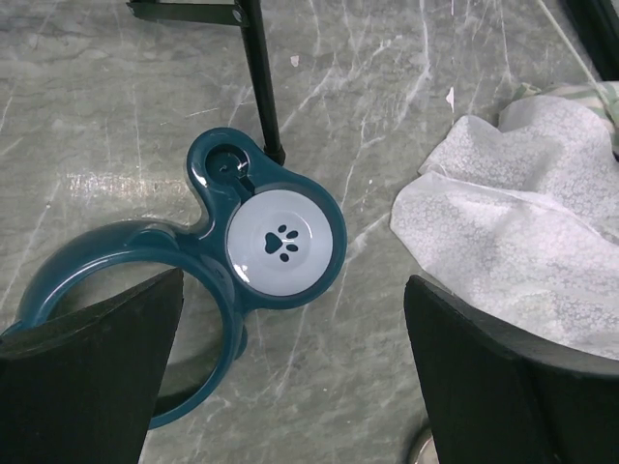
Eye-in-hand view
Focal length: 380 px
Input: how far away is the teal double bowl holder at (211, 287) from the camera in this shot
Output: 267 millimeters
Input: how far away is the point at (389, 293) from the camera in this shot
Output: 388 millimeters
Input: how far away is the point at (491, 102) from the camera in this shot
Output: 425 millimeters
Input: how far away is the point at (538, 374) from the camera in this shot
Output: 61 millimeters
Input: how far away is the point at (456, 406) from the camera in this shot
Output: 95 millimeters
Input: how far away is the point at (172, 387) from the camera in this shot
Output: 295 millimeters
